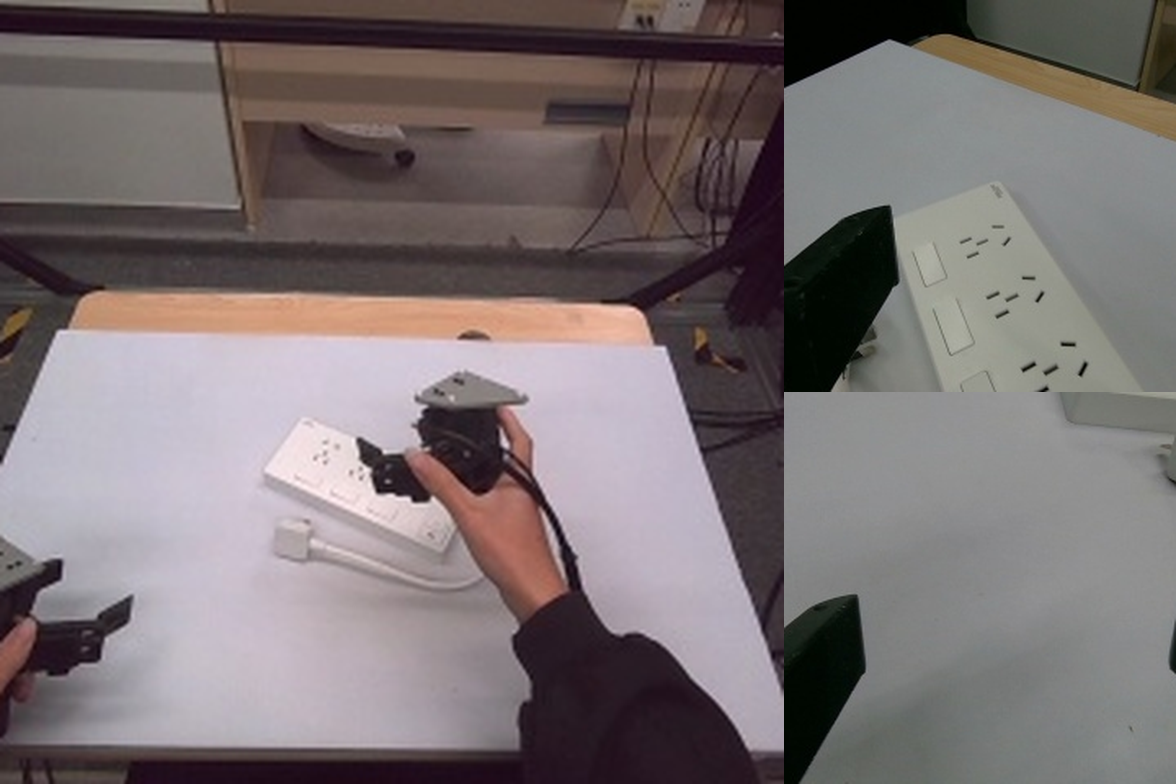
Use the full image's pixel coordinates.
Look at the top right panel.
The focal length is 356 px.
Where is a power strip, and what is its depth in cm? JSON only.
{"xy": [1002, 303], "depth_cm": 19.9}
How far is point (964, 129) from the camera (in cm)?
35.6
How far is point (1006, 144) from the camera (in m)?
0.338
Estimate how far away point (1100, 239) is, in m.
0.258
